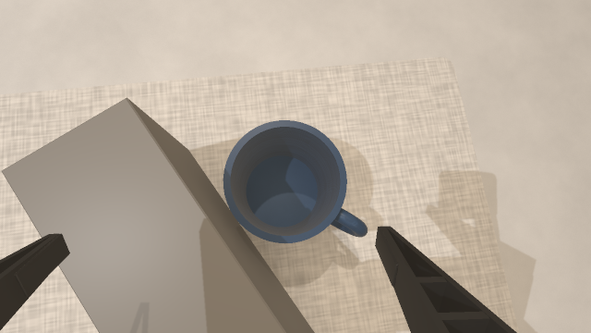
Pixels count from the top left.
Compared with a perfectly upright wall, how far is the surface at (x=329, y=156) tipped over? 2°.
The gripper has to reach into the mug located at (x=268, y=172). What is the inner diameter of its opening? 7 cm.
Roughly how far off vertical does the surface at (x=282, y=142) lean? 3°.
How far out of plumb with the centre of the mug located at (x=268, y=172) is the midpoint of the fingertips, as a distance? 4 cm.
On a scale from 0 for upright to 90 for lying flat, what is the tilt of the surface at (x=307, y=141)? 1°.
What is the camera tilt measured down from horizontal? 79°.
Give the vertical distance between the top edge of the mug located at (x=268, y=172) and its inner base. 7 cm.
